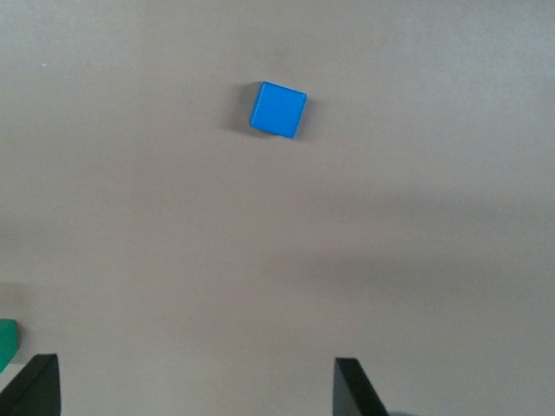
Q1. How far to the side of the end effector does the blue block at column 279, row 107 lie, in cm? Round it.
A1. 6 cm to the right

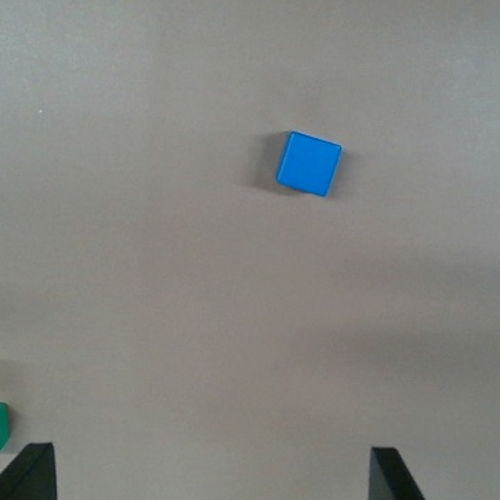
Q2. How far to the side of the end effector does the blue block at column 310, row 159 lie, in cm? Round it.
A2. 7 cm to the right

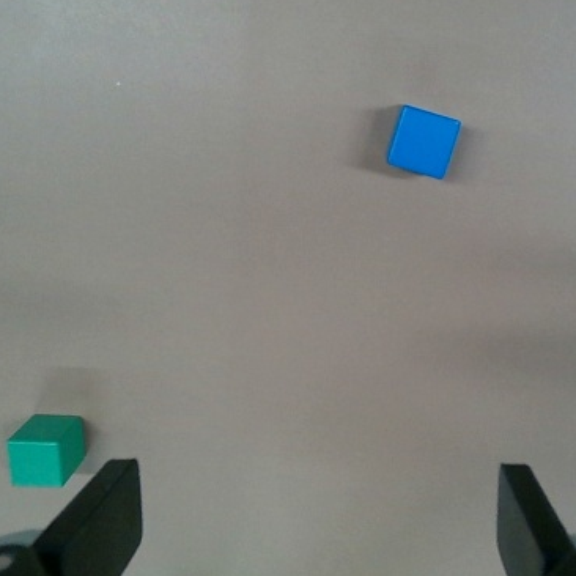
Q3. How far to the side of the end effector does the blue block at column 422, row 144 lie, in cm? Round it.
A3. 6 cm to the right

